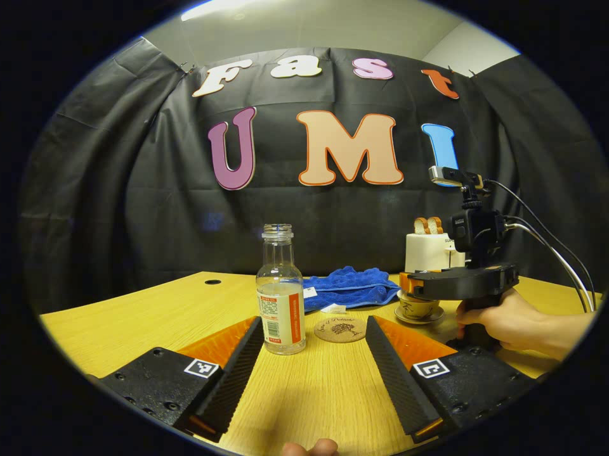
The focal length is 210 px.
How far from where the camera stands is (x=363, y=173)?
2.088 ft

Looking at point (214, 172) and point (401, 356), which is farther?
point (214, 172)

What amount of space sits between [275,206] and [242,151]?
0.247 metres

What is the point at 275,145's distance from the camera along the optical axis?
0.668 meters

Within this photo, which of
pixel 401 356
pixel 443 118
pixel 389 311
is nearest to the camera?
pixel 401 356

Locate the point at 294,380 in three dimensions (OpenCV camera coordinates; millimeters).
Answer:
(-16, 217, 185)

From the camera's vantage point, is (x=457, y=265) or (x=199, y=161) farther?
(x=199, y=161)

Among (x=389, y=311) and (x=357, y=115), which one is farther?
(x=357, y=115)

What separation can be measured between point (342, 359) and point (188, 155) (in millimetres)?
904

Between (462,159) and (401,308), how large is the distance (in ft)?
2.315

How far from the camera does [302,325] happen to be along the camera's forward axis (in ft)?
0.838

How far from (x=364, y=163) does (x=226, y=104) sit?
65.8 cm

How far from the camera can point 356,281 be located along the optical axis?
0.454 meters

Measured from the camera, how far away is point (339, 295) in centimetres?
43.7

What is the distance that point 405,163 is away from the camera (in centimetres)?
62.5

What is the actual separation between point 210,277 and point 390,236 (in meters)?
0.682

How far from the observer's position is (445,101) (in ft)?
1.839

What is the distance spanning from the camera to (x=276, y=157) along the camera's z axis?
2.206 feet

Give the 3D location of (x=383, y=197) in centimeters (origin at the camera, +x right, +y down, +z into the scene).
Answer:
(26.7, -11.8, 64.6)

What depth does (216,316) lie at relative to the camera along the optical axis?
378 millimetres

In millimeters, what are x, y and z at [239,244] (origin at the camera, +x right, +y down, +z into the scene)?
(-244, 68, 729)

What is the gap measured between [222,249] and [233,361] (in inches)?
27.75

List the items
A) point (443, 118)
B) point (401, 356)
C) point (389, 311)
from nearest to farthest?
point (401, 356) → point (389, 311) → point (443, 118)
